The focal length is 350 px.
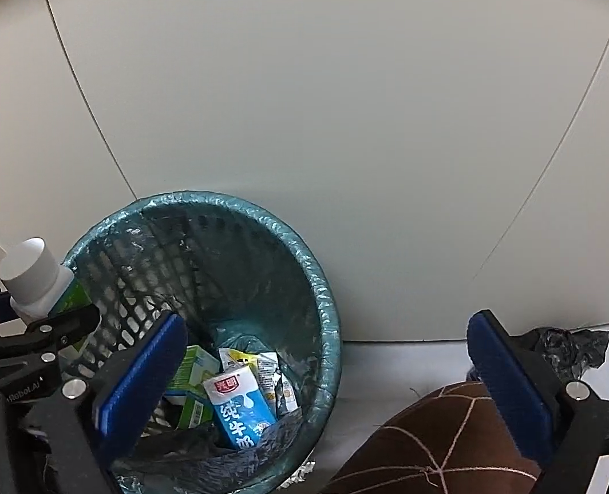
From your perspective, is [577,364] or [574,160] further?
[577,364]

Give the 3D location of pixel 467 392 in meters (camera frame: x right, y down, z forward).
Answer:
(0.129, 0.121, 0.247)

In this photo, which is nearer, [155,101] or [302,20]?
[302,20]

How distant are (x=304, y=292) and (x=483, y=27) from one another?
233mm

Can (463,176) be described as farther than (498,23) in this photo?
Yes

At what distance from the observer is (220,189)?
0.308m

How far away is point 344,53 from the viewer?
0.186 metres

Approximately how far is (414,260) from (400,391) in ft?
1.302

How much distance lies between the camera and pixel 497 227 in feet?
1.028

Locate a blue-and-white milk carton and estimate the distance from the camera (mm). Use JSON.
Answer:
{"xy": [239, 403], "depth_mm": 398}

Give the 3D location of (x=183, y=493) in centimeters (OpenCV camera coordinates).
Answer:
(-8.8, 17.6, 19.5)

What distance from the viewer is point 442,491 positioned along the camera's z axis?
0.557 ft

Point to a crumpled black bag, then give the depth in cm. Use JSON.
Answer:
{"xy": [570, 346], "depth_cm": 52.9}

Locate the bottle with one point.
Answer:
[35,272]

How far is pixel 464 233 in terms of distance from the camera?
327 millimetres

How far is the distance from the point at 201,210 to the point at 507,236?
307mm

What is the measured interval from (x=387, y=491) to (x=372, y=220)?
23.2 centimetres

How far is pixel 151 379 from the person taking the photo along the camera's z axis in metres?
0.086

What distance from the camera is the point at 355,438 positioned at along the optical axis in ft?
2.018

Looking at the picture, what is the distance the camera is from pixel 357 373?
2.207 feet
